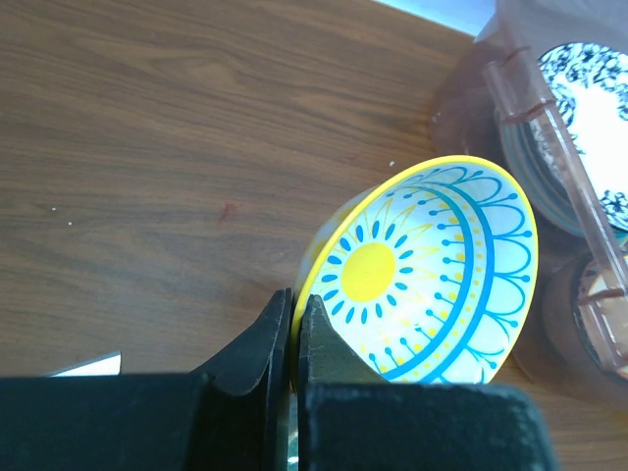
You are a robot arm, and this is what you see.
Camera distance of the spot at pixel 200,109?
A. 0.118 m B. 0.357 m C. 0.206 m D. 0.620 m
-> B. 0.357 m
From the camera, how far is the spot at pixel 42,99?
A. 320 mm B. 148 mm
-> A. 320 mm
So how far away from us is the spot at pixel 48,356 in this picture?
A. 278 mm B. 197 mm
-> A. 278 mm
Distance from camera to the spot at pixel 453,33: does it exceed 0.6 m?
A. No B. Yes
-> A. No
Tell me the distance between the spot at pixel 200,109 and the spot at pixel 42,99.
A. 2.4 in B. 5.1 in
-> B. 5.1 in
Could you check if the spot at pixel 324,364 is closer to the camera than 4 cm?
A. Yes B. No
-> B. No
